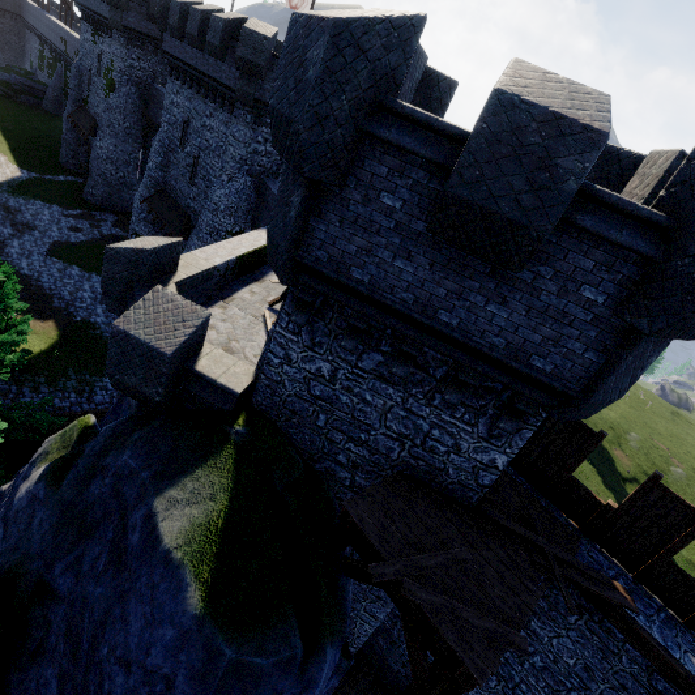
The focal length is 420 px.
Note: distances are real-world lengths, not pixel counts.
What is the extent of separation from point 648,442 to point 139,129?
5902 cm

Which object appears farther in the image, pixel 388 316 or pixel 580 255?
pixel 388 316

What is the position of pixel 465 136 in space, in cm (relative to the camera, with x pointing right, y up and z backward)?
(151, 272, -523)

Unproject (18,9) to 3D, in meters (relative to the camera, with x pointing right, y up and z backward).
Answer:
(-51.02, 52.52, -61.50)

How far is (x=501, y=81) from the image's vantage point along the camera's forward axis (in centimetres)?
461

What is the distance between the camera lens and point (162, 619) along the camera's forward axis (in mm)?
6775

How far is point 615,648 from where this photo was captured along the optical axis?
26.3 ft

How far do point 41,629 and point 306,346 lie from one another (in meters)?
7.54

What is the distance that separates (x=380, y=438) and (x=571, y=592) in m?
4.77

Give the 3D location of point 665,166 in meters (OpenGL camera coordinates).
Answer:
(5.15, 2.95, -6.67)

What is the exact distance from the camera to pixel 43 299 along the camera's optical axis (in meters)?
24.2

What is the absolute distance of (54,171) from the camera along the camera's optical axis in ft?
127

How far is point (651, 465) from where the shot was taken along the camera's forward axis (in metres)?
42.4

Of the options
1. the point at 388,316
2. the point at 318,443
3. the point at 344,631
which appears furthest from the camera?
the point at 318,443

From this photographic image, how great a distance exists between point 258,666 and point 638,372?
23.4ft

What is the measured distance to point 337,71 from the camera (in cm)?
491

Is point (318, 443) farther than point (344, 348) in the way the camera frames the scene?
Yes

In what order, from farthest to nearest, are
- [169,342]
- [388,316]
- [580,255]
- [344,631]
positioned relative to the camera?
[169,342] → [344,631] → [388,316] → [580,255]

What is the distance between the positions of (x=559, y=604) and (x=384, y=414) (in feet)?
17.2

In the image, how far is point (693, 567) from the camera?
34.3 meters

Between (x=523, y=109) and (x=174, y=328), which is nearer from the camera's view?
(x=523, y=109)

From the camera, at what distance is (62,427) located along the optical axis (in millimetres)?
17468

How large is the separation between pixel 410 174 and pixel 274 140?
2208 millimetres
